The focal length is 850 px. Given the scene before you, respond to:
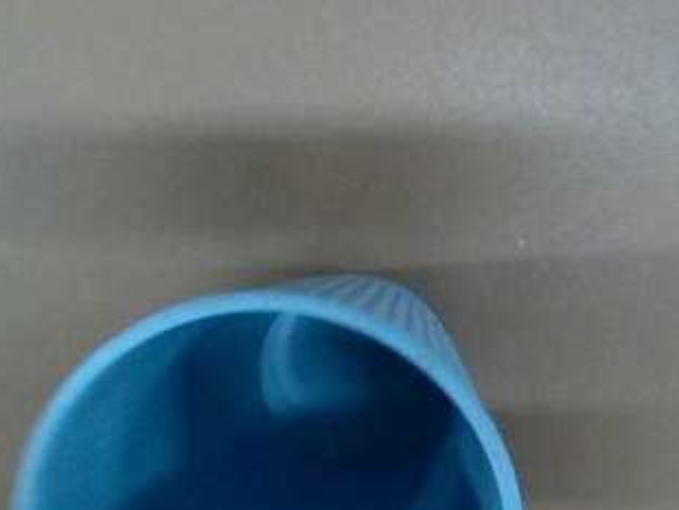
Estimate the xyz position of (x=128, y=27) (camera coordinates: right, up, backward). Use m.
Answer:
(-0.057, 0.063, -0.246)

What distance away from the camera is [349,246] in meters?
0.246

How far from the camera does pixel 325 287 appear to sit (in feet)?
0.624

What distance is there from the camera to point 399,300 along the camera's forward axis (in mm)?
211

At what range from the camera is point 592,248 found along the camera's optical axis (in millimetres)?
235

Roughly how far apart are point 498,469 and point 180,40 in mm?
152

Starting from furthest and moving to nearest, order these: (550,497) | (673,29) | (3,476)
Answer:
(3,476)
(550,497)
(673,29)

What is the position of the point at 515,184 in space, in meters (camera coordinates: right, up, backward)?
(0.050, 0.020, -0.236)

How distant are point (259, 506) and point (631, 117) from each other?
14.4cm

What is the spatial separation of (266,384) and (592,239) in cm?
10.2

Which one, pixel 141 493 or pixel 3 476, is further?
pixel 3 476

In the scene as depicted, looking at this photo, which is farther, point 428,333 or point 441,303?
point 441,303

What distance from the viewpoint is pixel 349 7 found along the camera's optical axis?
23.6 centimetres

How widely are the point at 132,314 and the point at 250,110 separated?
0.225ft

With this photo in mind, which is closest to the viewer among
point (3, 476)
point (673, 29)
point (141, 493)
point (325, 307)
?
point (325, 307)

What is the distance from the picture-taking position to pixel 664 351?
236 millimetres

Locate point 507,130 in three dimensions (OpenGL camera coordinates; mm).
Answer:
(47, 35, -234)

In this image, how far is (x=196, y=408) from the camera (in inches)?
8.47

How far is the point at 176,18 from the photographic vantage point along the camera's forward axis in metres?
0.244

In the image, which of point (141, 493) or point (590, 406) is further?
point (590, 406)

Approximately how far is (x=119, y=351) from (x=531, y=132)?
5.18 inches

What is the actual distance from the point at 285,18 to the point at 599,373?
134mm

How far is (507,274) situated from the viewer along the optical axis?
24.0 cm
